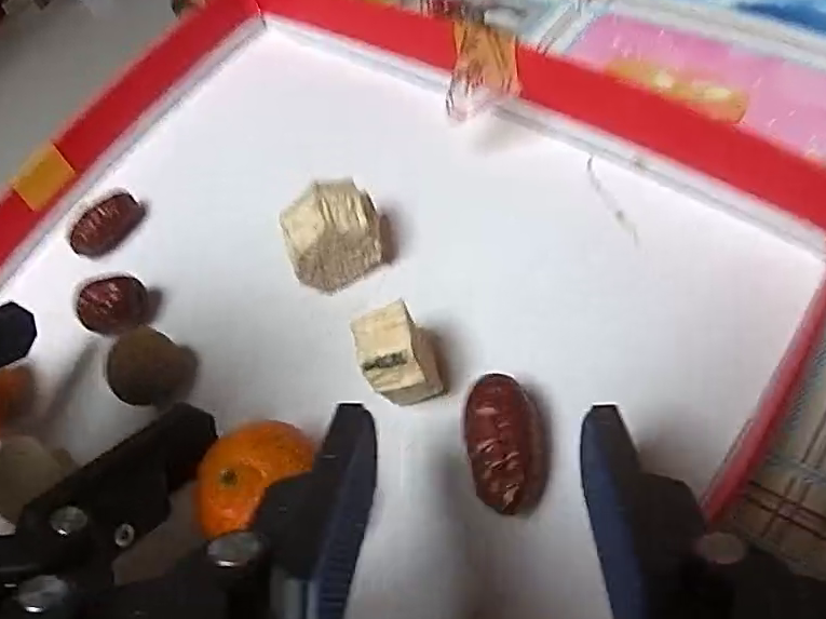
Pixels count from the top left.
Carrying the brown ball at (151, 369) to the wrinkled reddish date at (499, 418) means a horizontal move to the right in the frame.
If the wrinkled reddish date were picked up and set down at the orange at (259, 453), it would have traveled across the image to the left.
